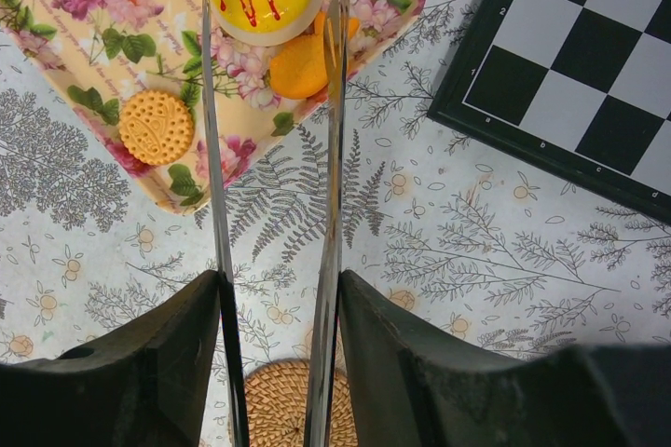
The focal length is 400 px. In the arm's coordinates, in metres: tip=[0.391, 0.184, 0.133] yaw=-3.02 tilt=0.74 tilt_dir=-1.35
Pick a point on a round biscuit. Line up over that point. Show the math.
Round biscuit: pixel (155, 126)
Going straight down, the gripper lands at: (297, 229)
Offset right in the picture ~ -0.090 m
Offset up in the picture ~ 0.068 m
Picture right, in the arm's axes = (cos(yaw), sin(yaw)) = (cos(-3.02), sin(-3.02)) = (-0.993, -0.121)
Picture up, in the arm's axes = (-sin(yaw), cos(yaw)) = (0.121, -0.993)
Move = offset right * picture right + offset up * picture up = -0.090 * (-0.993, -0.121) + 0.068 * (0.121, -0.993) = (0.098, -0.057) m
Goal = tip + move = (0.391, 0.184) + (0.098, -0.057) = (0.489, 0.127) m
Length of the move = sqrt(0.098**2 + (-0.057)**2) = 0.113 m
Already lined up (within 0.02 m)? 0.113 >= 0.02, so no
